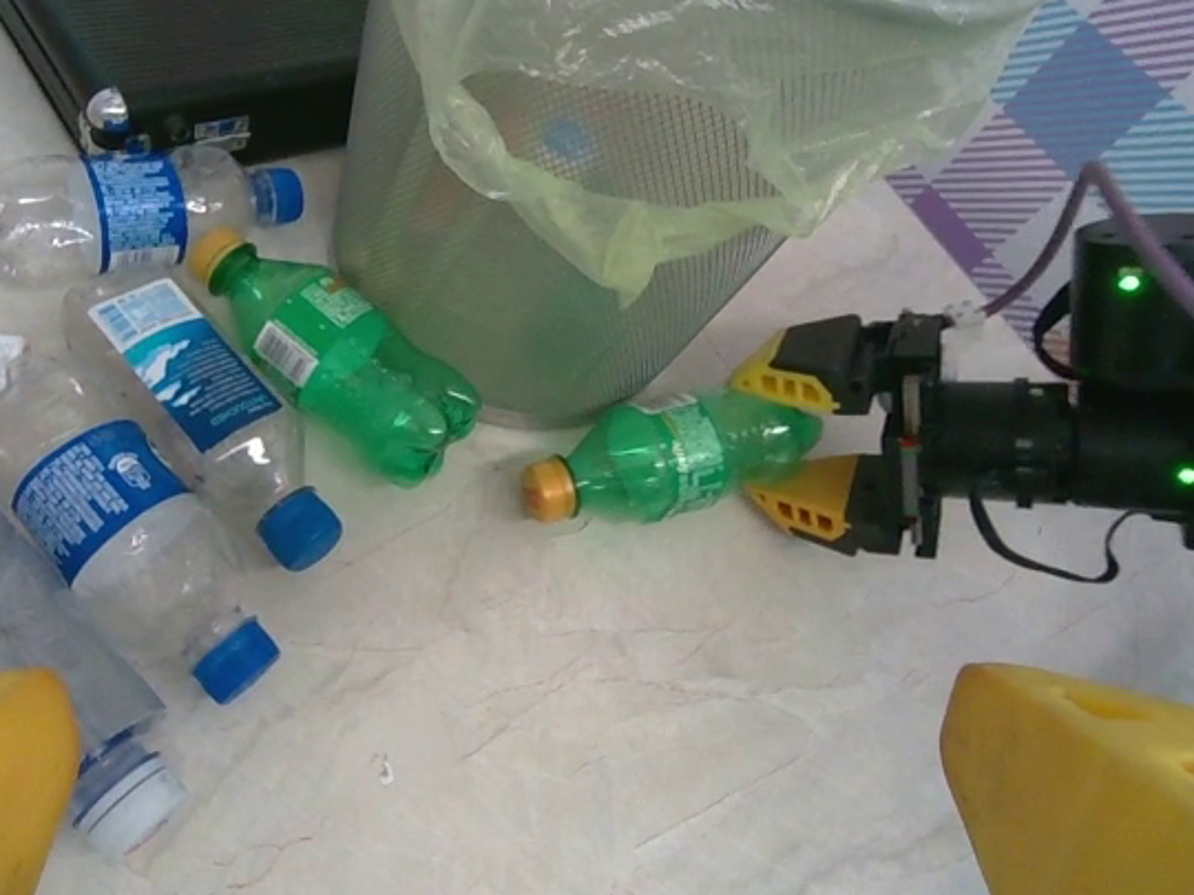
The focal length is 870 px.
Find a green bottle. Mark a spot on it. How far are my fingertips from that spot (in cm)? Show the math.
Where the fingertips would meet: pixel (507, 715), depth ~ 9.3 cm
Green bottle: pixel (679, 458), depth ~ 42.6 cm
Ahead = object depth - fingertip depth = 42.6 - 9.3 = 33.3 cm
Right of the fingertips ~ 8.7 cm
Down from the fingertips ~ 0.0 cm
Total distance = sqrt(ahead**2 + right**2 + down**2) = sqrt(33.3**2 + 8.7**2 + 0.0**2) = 34.4 cm
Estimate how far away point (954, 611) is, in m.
0.499
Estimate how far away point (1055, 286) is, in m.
0.730
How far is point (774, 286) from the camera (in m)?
0.620
